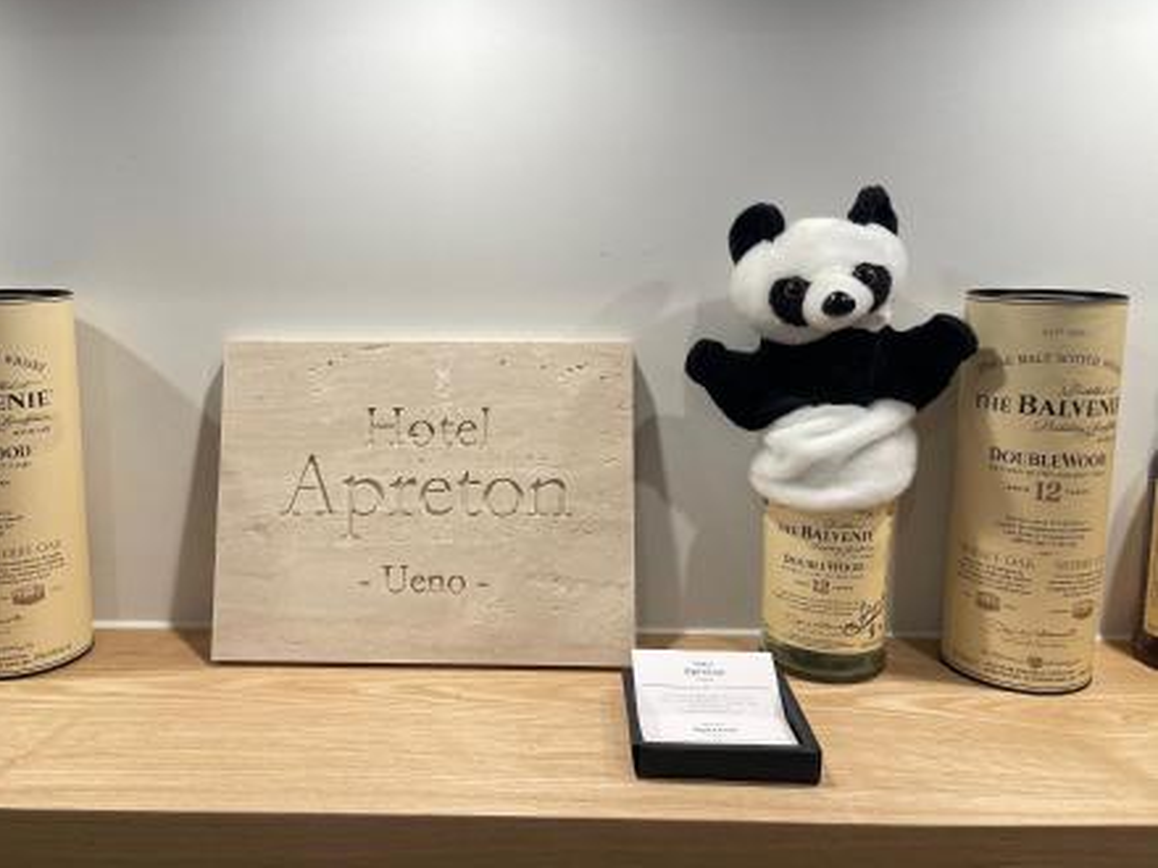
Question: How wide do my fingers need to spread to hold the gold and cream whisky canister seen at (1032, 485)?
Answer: 3.8in

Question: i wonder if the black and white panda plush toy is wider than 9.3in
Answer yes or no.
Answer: no

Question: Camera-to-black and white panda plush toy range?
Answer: 32.5in

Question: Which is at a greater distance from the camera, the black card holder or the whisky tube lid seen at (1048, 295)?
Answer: the whisky tube lid

